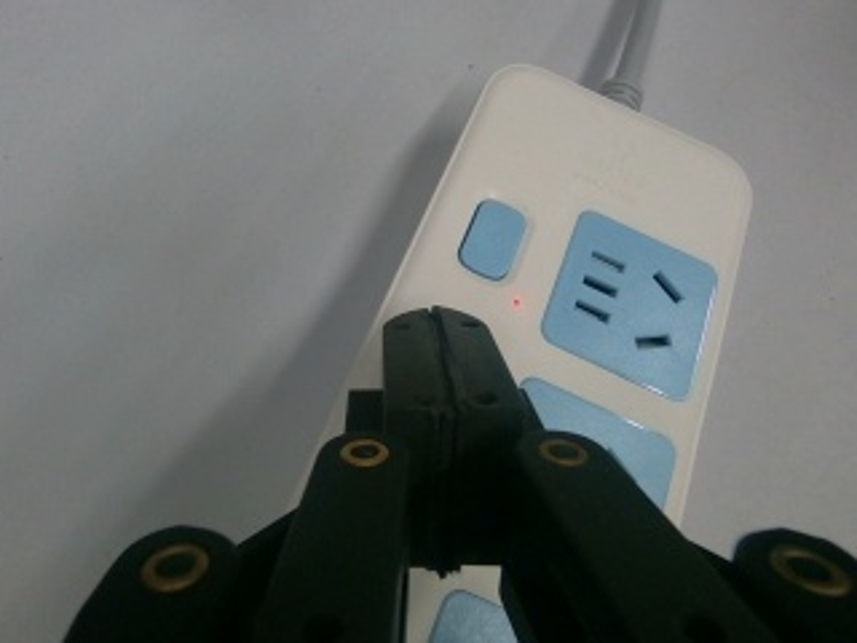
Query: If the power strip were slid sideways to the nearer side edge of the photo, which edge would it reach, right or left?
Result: right
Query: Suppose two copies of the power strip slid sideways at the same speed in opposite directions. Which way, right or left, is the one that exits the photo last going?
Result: left
